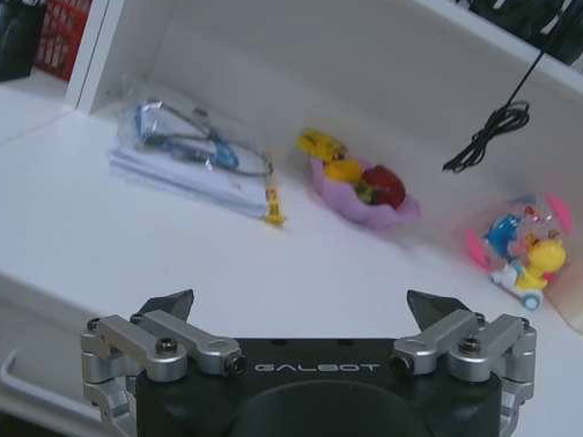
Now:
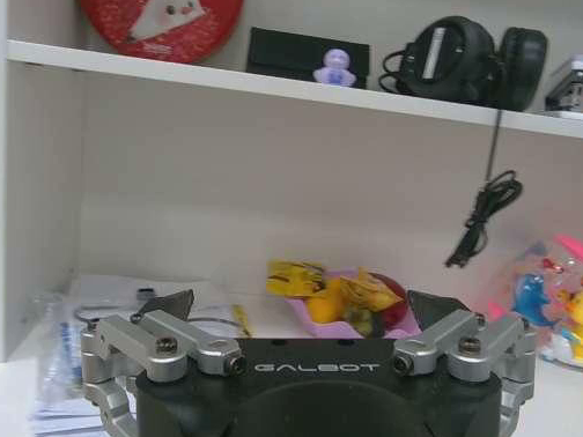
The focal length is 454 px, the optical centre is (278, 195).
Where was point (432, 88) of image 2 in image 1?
[496, 17]
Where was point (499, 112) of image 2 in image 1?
[541, 54]
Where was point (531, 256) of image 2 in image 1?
[519, 204]
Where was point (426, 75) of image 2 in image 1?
[496, 6]
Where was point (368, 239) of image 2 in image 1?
[391, 141]
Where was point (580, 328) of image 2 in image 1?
[530, 266]
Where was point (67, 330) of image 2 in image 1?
[140, 110]
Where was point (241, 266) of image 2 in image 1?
[279, 124]
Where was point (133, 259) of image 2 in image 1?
[195, 86]
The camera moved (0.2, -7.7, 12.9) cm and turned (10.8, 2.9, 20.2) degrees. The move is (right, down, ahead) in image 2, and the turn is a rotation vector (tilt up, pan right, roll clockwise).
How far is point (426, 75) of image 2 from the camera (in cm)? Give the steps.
Match in image 1: (496, 6)
Lens distortion: small
Without the rotation = (496, 6) rotated by (-10.8, -2.9, -20.2) degrees = (398, 48)
Disparity in x = 398 - 426 = -28 px
Pixels from centre = 398 - 278 = 120 px
Depth = (focal length * move right - pixels from centre * move ahead) / disparity = (454 * 0.2 - 120 * 12.9) / (-28) = (90.8 - 1548) / (-28) = -1457.2 / (-28) = 52.0 cm
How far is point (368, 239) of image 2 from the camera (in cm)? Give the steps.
Match in image 1: (391, 141)
Lens distortion: small
Without the rotation = (391, 141) rotated by (-10.8, -2.9, -20.2) degrees = (356, 194)
Disparity in y = 194 - 239 = -45 px
Pixels from centre = 194 - 195 = -1 px
Depth = (focal length * move down - pixels from centre * move ahead) / disparity = (454 * (-7.7) - (-1) * 12.9) / (-45) = (-3495.8 - (-12.9)) / (-45) = -3482.9 / (-45) = 77.4 cm
